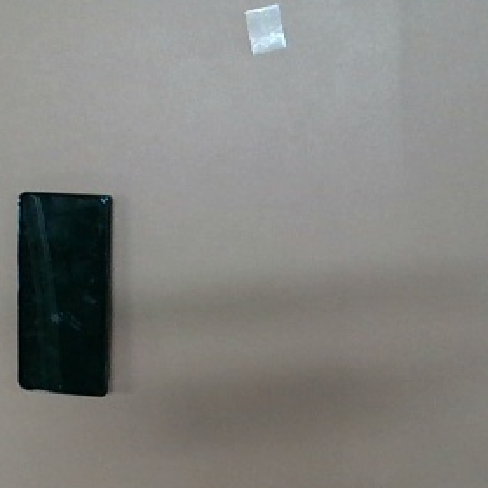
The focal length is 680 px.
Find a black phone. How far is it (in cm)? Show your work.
Location: (65, 230)
Edges: (62, 392), (65, 193)
Span in the image = √((65 − 62)² + (392 − 193)²) = 199 px
True span ≈ 15.8 cm
Distance = focal length × true span / span in the image = 680 × 15.8 / 199 = 54.0 cm
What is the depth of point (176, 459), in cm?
55.2
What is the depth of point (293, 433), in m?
0.537
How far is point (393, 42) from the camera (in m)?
0.469
